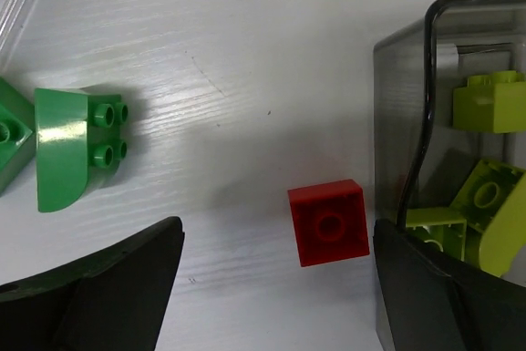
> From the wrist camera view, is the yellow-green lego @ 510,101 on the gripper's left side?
no
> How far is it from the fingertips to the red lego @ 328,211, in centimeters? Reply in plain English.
Distance from the claw tips to the red lego @ 328,211 is estimated at 2.5 centimeters.
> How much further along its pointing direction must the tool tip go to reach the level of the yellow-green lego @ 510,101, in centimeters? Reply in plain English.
In the gripper's forward direction, the gap from the tips to the yellow-green lego @ 510,101 measures 3.0 centimeters.
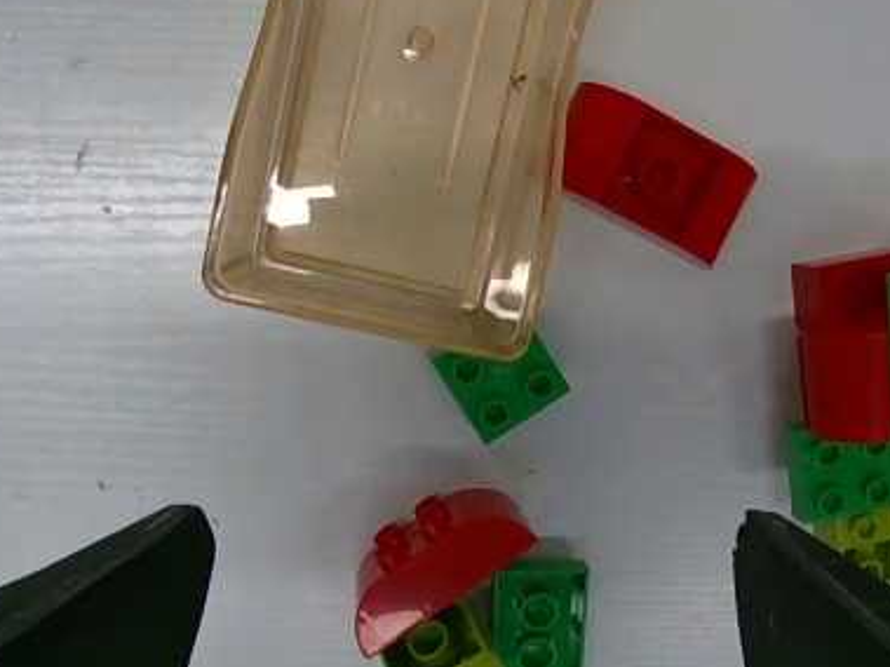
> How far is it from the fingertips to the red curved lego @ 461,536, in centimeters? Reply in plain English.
Distance from the claw tips to the red curved lego @ 461,536 is estimated at 12.8 centimeters.
